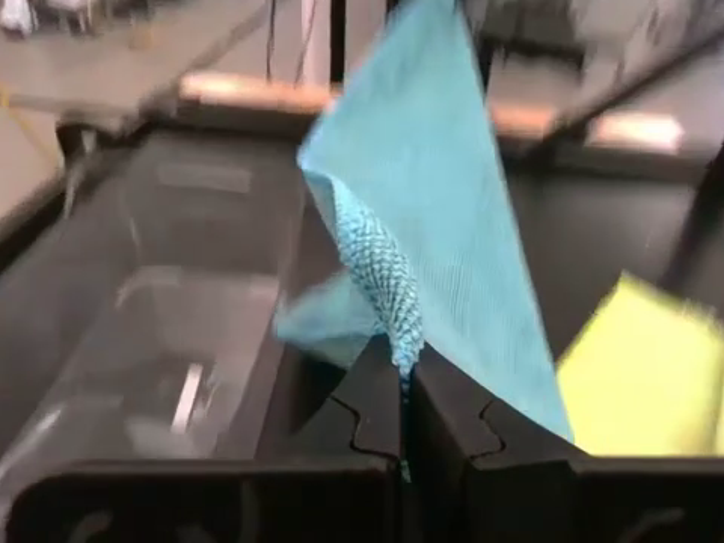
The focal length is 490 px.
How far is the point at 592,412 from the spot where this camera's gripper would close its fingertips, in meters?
0.28

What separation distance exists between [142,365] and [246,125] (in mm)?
388

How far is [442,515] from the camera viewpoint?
72mm

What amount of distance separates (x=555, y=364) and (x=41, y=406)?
37.4 centimetres

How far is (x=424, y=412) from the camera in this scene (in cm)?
7.9

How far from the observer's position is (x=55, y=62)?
314.8cm

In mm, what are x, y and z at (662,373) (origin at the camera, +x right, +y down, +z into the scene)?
(225, 76, 365)

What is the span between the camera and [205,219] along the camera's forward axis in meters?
0.50

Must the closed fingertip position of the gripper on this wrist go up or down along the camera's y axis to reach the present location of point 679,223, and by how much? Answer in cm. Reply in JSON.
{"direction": "up", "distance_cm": 7.1}

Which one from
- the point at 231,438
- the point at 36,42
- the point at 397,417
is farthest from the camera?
the point at 36,42

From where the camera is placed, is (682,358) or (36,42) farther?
(36,42)

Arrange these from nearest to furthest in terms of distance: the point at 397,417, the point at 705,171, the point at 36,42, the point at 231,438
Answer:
the point at 397,417, the point at 231,438, the point at 705,171, the point at 36,42

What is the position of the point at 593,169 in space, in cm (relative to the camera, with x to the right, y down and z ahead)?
(28.7, -12.6, 61.0)

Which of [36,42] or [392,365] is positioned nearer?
[392,365]

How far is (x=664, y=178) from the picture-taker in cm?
60.1

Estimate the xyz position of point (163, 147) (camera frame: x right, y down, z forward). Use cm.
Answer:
(-25.3, -15.9, 61.7)

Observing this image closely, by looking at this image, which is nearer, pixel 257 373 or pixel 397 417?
pixel 397 417

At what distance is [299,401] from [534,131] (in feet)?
1.55

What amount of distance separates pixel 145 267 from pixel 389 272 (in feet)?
1.28

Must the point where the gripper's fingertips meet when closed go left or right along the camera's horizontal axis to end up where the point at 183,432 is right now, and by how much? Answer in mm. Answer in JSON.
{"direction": "left", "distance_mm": 127}

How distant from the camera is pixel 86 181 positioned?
0.55m

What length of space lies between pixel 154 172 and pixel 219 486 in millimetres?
600

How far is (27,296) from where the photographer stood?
410 millimetres

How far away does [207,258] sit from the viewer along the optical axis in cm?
45.5

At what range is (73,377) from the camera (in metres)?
0.35

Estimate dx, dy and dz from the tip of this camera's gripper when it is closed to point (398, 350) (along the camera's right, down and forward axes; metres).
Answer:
(-0.001, -0.005, -0.015)

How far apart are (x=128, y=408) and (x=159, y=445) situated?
0.132 feet
